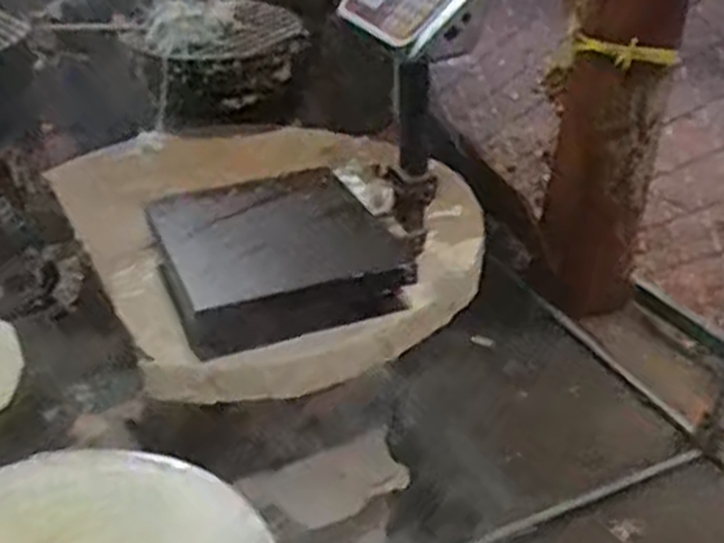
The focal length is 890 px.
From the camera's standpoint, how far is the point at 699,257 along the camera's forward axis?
9.065ft

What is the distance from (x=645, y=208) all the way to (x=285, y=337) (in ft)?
6.222

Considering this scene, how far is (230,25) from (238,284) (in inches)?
50.75

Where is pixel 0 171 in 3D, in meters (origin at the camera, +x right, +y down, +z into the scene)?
(-0.959, -0.266, 2.408)

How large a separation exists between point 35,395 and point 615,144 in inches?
69.41

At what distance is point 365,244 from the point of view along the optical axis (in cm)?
134.1

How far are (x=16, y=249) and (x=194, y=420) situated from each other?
104.2 cm

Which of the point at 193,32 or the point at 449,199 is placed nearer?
the point at 449,199

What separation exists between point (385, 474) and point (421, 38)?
87.9 centimetres

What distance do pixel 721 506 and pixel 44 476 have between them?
1.606 metres

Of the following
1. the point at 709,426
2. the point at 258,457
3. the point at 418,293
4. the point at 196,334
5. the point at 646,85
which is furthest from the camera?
the point at 646,85

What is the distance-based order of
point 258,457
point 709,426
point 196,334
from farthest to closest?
1. point 709,426
2. point 258,457
3. point 196,334

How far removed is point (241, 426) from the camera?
1585 mm

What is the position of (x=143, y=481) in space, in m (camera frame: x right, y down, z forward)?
(-0.209, 0.201, 0.863)

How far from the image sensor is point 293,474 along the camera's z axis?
165.4 centimetres

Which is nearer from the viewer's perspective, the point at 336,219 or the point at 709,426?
the point at 336,219

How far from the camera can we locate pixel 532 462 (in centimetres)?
223.3

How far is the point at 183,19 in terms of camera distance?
2150 mm

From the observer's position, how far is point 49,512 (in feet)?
2.684

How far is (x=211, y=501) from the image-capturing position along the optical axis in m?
0.848

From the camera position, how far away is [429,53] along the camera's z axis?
3.974 ft

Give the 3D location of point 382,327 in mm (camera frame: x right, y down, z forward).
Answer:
(29, 81, 1282)

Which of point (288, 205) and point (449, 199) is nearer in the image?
point (288, 205)
